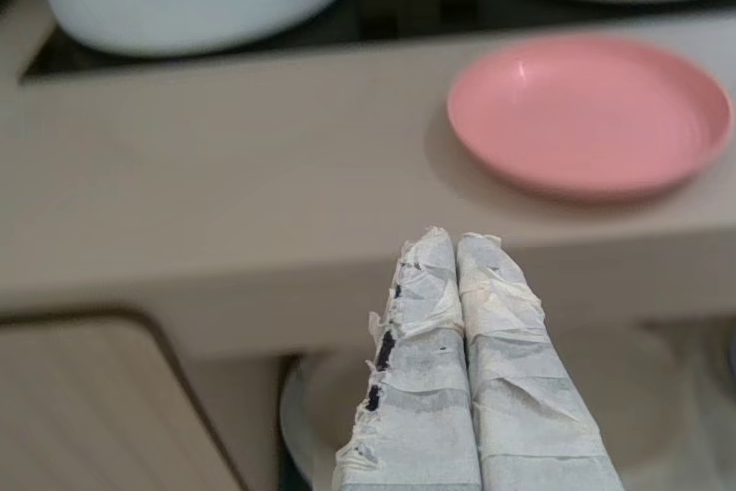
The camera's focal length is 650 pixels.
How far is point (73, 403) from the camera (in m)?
0.514
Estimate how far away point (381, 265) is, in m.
0.421
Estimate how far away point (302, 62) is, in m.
0.589
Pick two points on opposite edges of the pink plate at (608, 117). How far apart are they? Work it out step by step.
True size: about 19.5 cm
Edge pixels: (450, 117), (733, 117)
Apparent size = 733 - 450 = 283 px
